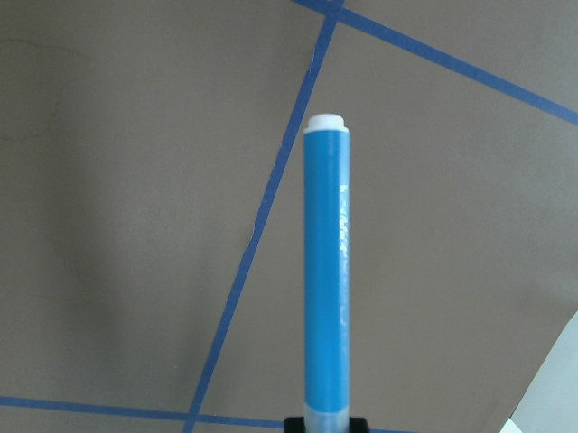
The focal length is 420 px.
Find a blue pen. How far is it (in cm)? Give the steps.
Pixel: (326, 139)
Endpoints: (306, 273), (349, 273)
Size in the image = 349 - 306 = 43 px
Physical size ~ 1.4 cm
Depth = focal length * physical size / size in the image = 420 * 1.4 / 43 = 13.7 cm
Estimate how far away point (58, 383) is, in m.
0.388
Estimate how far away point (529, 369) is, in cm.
52.9
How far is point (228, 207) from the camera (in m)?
0.360
